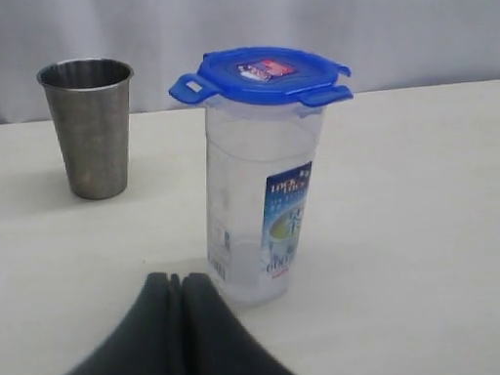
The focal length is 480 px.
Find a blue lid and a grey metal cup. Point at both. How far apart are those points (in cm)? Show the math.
Blue lid: at (251, 75), depth ≈ 28.4 cm
Grey metal cup: at (86, 92), depth ≈ 42.0 cm
Difference in the image plane ≈ 12.7 cm
Depth difference = 42.0 − 28.4 = 13.6 cm
Distance = √(difference in the image plane² + depth difference²) = √(12.7² + 13.6²) = 18.6 cm
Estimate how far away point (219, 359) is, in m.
0.076
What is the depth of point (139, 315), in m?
0.091
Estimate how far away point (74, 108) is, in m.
0.429
